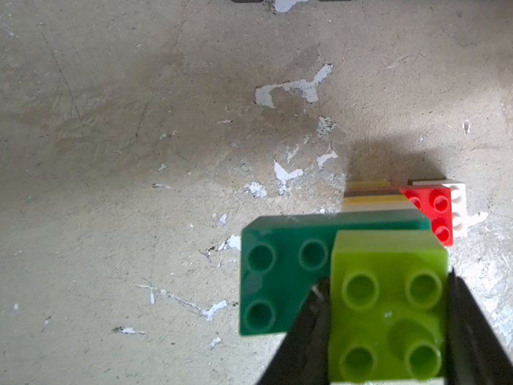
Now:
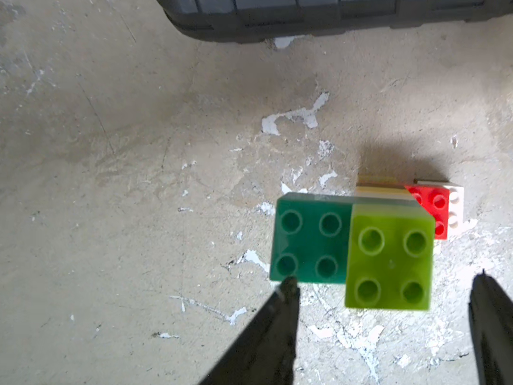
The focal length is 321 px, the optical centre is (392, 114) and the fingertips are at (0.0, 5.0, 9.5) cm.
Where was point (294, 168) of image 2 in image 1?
[290, 145]
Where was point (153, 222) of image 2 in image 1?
[122, 198]
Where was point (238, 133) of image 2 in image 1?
[228, 103]
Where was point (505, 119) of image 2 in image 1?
out of view
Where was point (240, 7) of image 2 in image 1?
out of view
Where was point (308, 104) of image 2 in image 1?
[308, 76]
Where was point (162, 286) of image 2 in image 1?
[128, 273]
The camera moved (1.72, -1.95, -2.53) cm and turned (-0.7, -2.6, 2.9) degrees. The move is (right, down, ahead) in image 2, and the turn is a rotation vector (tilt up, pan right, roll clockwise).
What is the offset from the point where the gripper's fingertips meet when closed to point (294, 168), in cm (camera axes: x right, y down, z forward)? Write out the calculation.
Match in image 1: (290, 145)
Lens distortion: small, but non-square pixels can throw off triangulation
Depth by eye ≈ 26.6 cm
Right of the camera ≈ -8.1 cm
Down from the camera ≈ 4.2 cm
Offset = (right, down, depth) - fingertips = (-8.1, 4.2, 26.6) - (0.0, 5.0, 9.5) = (-8.1, -0.8, 17.1) cm
Between the fingers? no
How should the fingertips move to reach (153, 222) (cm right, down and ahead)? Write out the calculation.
Match in image 1: (122, 198)
Lens distortion: small, but non-square pixels can throw off triangulation
Depth by eye ≈ 25.3 cm
Right of the camera ≈ -18.8 cm
Down from the camera ≈ 8.0 cm
Offset = (right, down, depth) - fingertips = (-18.8, 8.0, 25.3) - (0.0, 5.0, 9.5) = (-18.8, 3.0, 15.8) cm
Between the fingers? no
